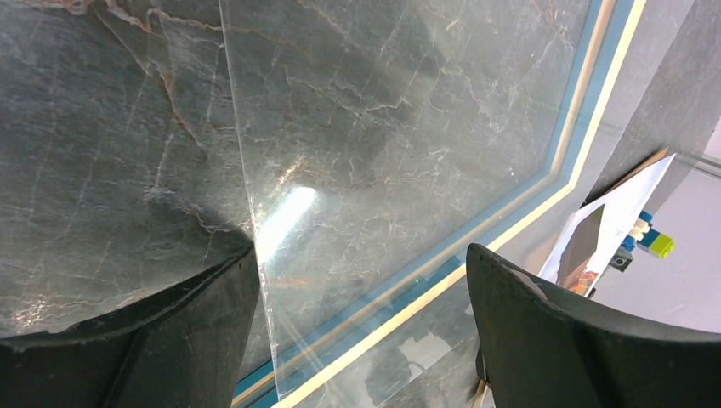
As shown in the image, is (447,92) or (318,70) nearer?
(318,70)

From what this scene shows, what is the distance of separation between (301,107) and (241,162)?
0.092 ft

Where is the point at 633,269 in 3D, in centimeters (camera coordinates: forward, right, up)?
(81.1, 59.6, -14.2)

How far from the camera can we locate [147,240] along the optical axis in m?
0.120

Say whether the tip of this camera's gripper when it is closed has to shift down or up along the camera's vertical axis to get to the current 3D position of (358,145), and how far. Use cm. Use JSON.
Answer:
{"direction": "up", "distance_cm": 4.4}

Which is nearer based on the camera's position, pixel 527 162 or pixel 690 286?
pixel 527 162

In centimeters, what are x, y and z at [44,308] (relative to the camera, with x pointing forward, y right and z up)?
(11.1, -9.8, -3.2)

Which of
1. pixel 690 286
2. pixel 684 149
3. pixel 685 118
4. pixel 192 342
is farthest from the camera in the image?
pixel 690 286

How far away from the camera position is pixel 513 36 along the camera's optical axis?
7.00 inches

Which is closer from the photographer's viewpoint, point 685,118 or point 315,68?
point 315,68

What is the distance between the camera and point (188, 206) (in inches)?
4.81

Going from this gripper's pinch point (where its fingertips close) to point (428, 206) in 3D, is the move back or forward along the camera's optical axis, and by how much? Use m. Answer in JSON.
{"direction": "forward", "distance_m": 0.063}

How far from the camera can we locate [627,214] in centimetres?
54.4

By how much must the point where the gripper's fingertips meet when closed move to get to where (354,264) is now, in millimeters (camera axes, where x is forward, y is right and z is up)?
(49, -4, -13)

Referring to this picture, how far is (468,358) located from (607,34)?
0.381 m

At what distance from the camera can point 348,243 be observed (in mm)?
185

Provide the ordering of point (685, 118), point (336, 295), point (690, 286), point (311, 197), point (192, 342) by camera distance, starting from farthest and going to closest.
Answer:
point (690, 286)
point (685, 118)
point (336, 295)
point (311, 197)
point (192, 342)

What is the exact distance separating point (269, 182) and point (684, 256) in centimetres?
96.3

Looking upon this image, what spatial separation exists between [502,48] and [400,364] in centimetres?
26.0

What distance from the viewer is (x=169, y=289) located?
0.096m

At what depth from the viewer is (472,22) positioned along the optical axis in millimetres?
156

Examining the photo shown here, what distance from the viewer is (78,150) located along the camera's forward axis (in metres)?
0.095

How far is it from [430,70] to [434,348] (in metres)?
0.284

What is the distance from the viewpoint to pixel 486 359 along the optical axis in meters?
0.122

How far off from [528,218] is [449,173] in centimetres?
14.2

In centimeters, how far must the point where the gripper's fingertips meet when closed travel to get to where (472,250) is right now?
4.3

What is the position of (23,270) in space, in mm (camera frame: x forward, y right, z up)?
(102, -96, -18)
